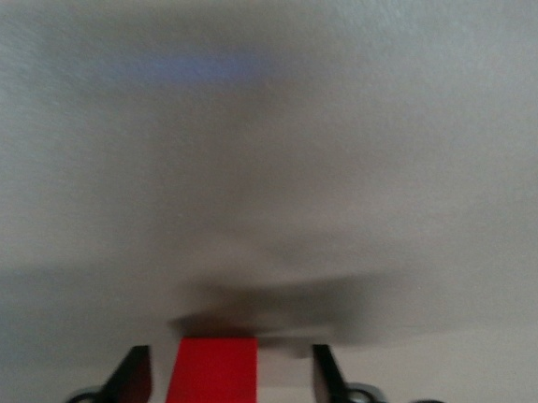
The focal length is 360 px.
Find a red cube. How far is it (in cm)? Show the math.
Position in the image: (213, 393)
Opposite edges: (167, 393), (256, 393)
Size in the image = 256 - 167 = 89 px
True size: about 3.5 cm
Distance = focal length * true size / size in the image = 360 * 3.5 / 89 = 14.2 cm
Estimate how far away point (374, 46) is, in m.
0.101
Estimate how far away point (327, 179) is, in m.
0.121
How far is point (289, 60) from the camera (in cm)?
10.3
